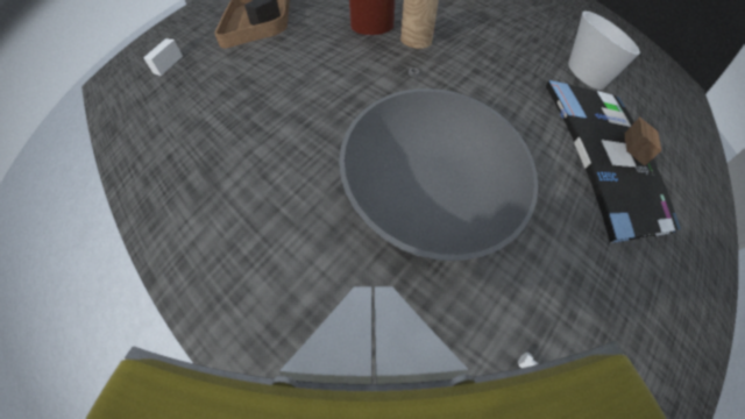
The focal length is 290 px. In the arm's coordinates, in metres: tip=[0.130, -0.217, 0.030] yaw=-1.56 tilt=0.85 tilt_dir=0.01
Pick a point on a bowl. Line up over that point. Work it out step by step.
Bowl: at (439, 175)
Spot straight below the gripper: (373, 311)
Error right in the image ≈ 0.050 m
Error up in the image ≈ 0.096 m
Image right, in the arm's axes = (cos(yaw), sin(yaw)) = (cos(-1.56), sin(-1.56)) = (0.011, -1.000)
Image up, in the arm's axes = (-sin(yaw), cos(yaw)) = (1.000, 0.011)
Move = error right × image right + error up × image up = 0.050 × (0.011, -1.000) + 0.096 × (1.000, 0.011) = (0.097, -0.049) m
New position = tip + move = (0.130, -0.217) + (0.097, -0.049) = (0.227, -0.266) m
Length of the move = √(0.097² + (-0.049)²) = 0.109 m
Lined up before moving (within 0.02 m)? 0.109 ≥ 0.02, so no
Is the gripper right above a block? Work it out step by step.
Block: at (643, 141)
Spot straight below the gripper: (373, 311)
Error right in the image ≈ 0.279 m
Error up in the image ≈ 0.130 m
Image right, in the arm's axes = (cos(yaw), sin(yaw)) = (cos(-1.56), sin(-1.56)) = (0.011, -1.000)
Image up, in the arm's axes = (-sin(yaw), cos(yaw)) = (1.000, 0.011)
Move = error right × image right + error up × image up = 0.279 × (0.011, -1.000) + 0.130 × (1.000, 0.011) = (0.133, -0.278) m
New position = tip + move = (0.130, -0.217) + (0.133, -0.278) = (0.263, -0.495) m
Length of the move = √(0.133² + (-0.278)²) = 0.308 m
Lined up (within 0.02 m)? 0.308 ≥ 0.02, so no
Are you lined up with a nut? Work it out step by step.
Nut: at (413, 72)
Spot straight below the gripper: (373, 311)
Error right in the image ≈ 0.041 m
Error up in the image ≈ 0.217 m
Image right, in the arm's axes = (cos(yaw), sin(yaw)) = (cos(-1.56), sin(-1.56)) = (0.011, -1.000)
Image up, in the arm's axes = (-sin(yaw), cos(yaw)) = (1.000, 0.011)
Move = error right × image right + error up × image up = 0.041 × (0.011, -1.000) + 0.217 × (1.000, 0.011) = (0.217, -0.039) m
New position = tip + move = (0.130, -0.217) + (0.217, -0.039) = (0.347, -0.256) m
Length of the move = √(0.217² + (-0.039)²) = 0.220 m
Lined up (within 0.02 m)? 0.220 ≥ 0.02, so no
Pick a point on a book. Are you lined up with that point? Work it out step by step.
Book: at (612, 168)
Spot straight below the gripper: (373, 311)
Error right in the image ≈ 0.236 m
Error up in the image ≈ 0.108 m
Image right, in the arm's axes = (cos(yaw), sin(yaw)) = (cos(-1.56), sin(-1.56)) = (0.011, -1.000)
Image up, in the arm's axes = (-sin(yaw), cos(yaw)) = (1.000, 0.011)
Move = error right × image right + error up × image up = 0.236 × (0.011, -1.000) + 0.108 × (1.000, 0.011) = (0.111, -0.235) m
New position = tip + move = (0.130, -0.217) + (0.111, -0.235) = (0.241, -0.452) m
Length of the move = √(0.111² + (-0.235)²) = 0.260 m
Lined up (within 0.02 m)? 0.260 ≥ 0.02, so no
